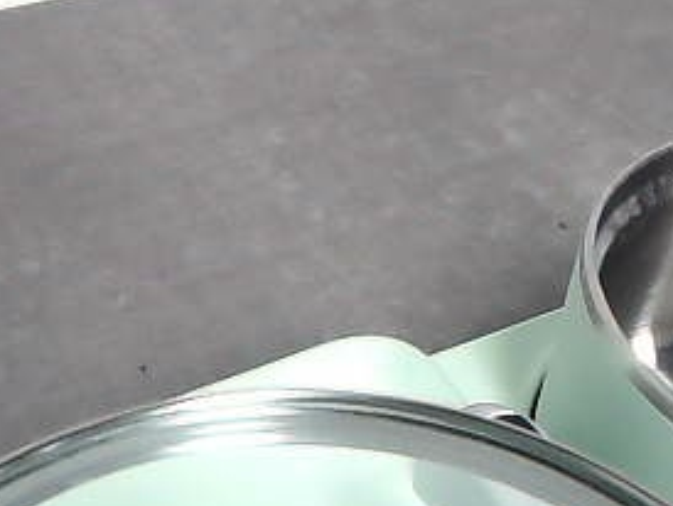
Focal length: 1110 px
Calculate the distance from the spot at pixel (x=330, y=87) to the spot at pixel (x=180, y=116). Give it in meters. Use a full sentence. The actual distance between the spot at pixel (x=330, y=87) and the spot at pixel (x=180, y=116) is close to 0.087 metres.
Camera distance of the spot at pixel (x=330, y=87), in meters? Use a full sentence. Seen from the camera, the spot at pixel (x=330, y=87) lies at a depth of 0.633 metres.
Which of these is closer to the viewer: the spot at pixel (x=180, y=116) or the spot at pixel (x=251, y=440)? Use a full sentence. Of the spot at pixel (x=180, y=116) and the spot at pixel (x=251, y=440), the lower depth value goes to the spot at pixel (x=251, y=440).
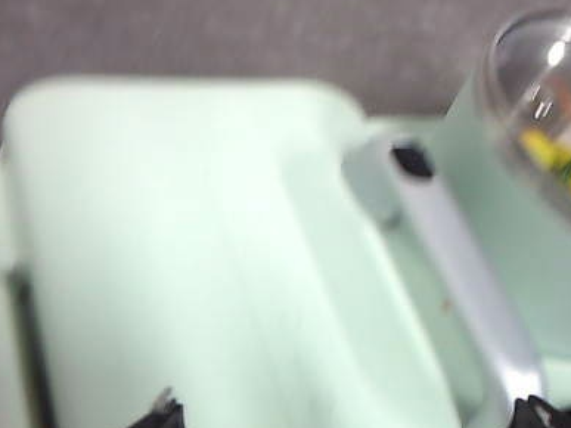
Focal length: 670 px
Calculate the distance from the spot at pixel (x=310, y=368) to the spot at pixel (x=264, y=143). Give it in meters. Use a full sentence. The actual distance between the spot at pixel (x=310, y=368) and the spot at pixel (x=264, y=143) is close to 0.111 metres.
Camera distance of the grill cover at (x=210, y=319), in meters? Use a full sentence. Seen from the camera, the grill cover at (x=210, y=319) lies at a depth of 0.247 metres.
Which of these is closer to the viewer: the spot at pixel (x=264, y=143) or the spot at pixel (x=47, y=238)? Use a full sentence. Of the spot at pixel (x=264, y=143) and the spot at pixel (x=47, y=238), the lower depth value goes to the spot at pixel (x=47, y=238).
